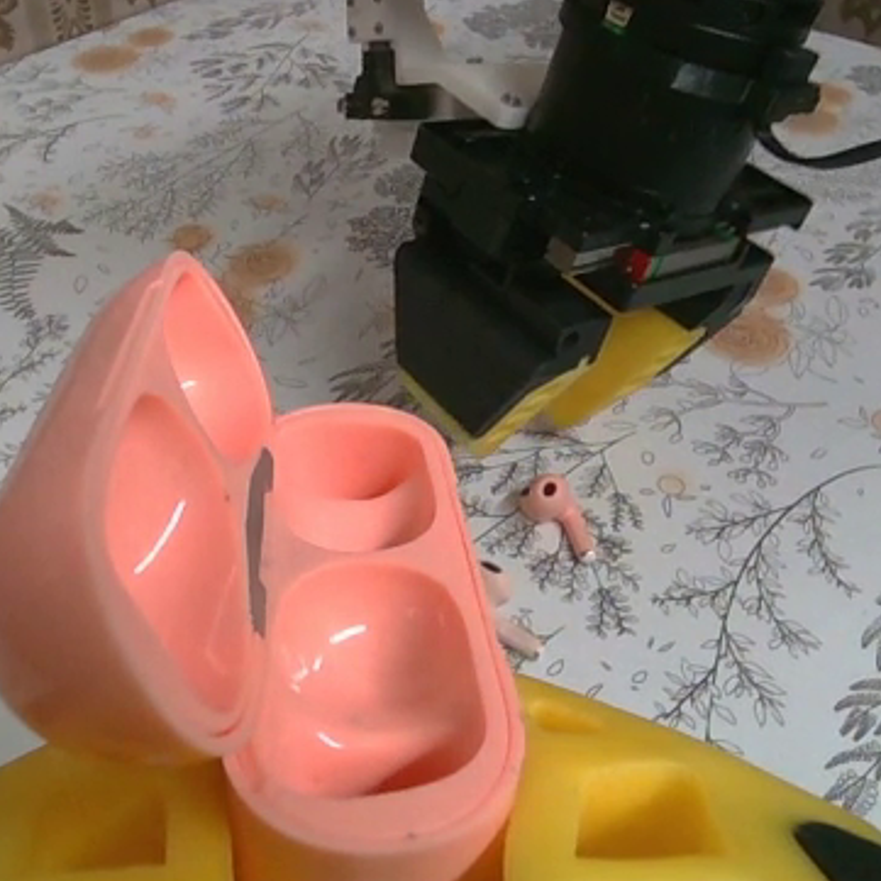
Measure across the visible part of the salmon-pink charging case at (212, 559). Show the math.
Actual size ≈ 4.4 cm
Edges: (51, 396), (499, 849)
Apparent size = √((499 − 51)² + (849 − 396)²) = 637 px
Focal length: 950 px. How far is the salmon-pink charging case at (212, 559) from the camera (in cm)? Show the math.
Depth = focal length × actual size ÷ apparent size = 950 × 4.4 ÷ 637 = 6.6 cm
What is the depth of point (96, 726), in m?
0.06
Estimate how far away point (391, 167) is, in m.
0.49
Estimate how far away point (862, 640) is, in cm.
27.9
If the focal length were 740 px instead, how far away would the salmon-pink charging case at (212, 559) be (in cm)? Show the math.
Depth = focal length × actual size ÷ apparent size = 740 × 4.4 ÷ 637 = 5.1 cm
